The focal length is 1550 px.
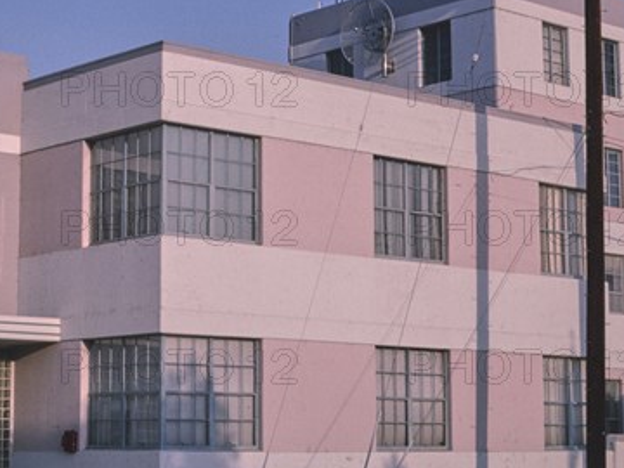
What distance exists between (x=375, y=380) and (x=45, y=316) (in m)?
6.53

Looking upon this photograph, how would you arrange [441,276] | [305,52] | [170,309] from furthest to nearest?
[305,52]
[441,276]
[170,309]

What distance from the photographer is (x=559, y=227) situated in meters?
34.7

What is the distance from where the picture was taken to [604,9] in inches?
1513

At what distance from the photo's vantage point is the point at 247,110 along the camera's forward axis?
28399 millimetres

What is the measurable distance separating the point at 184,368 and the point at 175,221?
262cm

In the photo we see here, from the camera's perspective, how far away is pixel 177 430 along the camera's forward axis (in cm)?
2714

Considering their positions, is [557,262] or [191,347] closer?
[191,347]

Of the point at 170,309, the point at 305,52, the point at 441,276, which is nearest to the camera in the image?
the point at 170,309

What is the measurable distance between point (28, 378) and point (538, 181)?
1200 centimetres

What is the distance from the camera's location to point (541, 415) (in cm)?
3356

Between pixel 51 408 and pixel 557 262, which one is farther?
pixel 557 262

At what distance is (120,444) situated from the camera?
90.7 ft

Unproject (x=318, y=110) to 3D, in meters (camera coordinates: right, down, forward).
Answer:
(0.11, -2.37, 29.63)

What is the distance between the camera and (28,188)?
98.4 ft

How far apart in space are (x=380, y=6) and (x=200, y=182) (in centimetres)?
1167

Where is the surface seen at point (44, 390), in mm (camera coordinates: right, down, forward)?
(-5081, 2980, 29144)

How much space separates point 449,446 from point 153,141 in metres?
9.16

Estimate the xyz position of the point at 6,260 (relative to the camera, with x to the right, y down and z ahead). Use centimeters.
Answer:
(-599, 53, 3004)

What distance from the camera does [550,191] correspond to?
3458 centimetres

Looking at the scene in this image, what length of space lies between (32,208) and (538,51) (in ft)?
43.7

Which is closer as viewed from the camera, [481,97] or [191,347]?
[191,347]

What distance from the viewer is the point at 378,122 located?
30.8 m
